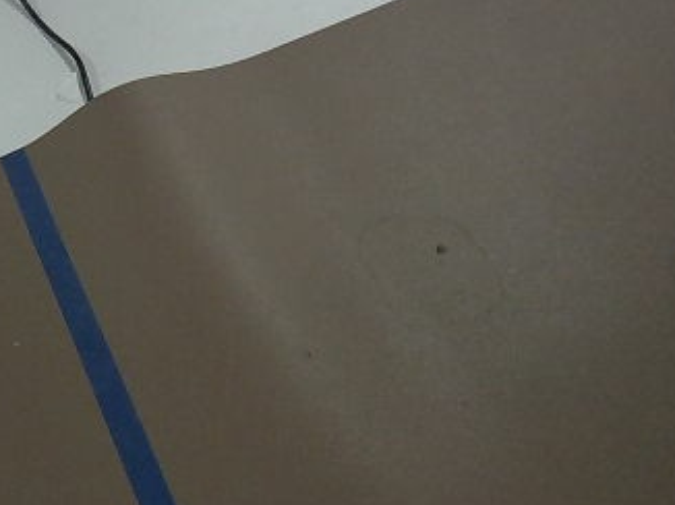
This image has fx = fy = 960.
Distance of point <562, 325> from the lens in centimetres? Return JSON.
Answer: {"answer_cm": 32}
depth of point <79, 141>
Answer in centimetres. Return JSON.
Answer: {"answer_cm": 36}
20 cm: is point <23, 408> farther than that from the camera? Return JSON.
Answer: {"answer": true}
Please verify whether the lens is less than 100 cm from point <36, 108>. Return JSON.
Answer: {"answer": true}
